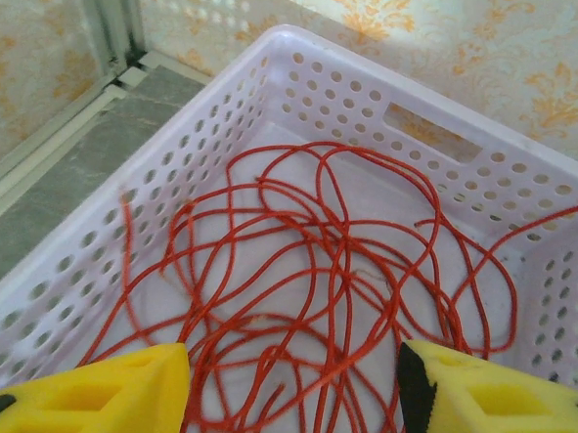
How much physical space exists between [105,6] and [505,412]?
15.25 inches

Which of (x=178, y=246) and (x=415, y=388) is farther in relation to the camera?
(x=178, y=246)

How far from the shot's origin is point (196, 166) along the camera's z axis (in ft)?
0.783

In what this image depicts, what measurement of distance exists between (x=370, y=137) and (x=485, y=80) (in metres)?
0.085

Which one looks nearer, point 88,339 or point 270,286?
point 88,339

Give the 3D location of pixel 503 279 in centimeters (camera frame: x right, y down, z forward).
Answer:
(15.6, 4.6, 27.9)

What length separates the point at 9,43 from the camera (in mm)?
283

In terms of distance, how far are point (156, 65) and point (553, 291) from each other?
14.67 inches

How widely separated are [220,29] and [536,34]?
233 millimetres

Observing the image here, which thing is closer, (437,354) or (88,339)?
(437,354)

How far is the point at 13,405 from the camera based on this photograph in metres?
0.064

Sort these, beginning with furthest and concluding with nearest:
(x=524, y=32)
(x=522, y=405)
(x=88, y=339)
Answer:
(x=524, y=32), (x=88, y=339), (x=522, y=405)

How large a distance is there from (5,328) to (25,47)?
24.6cm

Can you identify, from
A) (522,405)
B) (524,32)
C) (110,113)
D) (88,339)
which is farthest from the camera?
(110,113)

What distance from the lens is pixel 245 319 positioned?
229 mm

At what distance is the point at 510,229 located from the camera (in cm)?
28.2

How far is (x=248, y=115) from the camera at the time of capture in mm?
278

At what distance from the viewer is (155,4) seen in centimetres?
33.6

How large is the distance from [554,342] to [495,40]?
0.188 meters

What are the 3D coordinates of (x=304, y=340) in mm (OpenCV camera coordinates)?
(9, 75, 232)

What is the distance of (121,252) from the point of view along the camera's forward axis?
20.5 centimetres

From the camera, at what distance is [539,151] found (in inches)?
9.39

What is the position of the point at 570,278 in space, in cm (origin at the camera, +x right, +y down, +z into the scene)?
(17.7, 3.9, 24.1)
